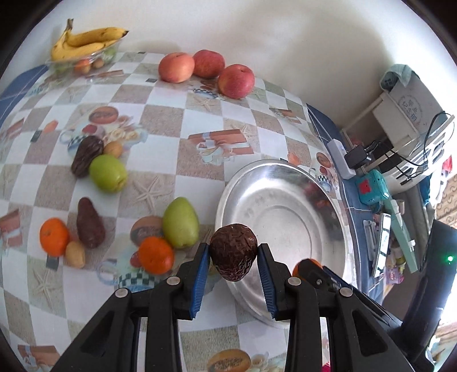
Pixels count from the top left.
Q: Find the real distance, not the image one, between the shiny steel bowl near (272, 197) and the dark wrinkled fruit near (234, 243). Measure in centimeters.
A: 17.0 cm
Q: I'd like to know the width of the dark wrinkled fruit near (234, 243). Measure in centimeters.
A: 3.2 cm
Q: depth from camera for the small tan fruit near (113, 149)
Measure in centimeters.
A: 16.8 cm
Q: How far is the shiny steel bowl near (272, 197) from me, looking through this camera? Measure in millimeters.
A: 262 mm
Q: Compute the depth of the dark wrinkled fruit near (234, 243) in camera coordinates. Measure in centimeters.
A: 10.7 cm
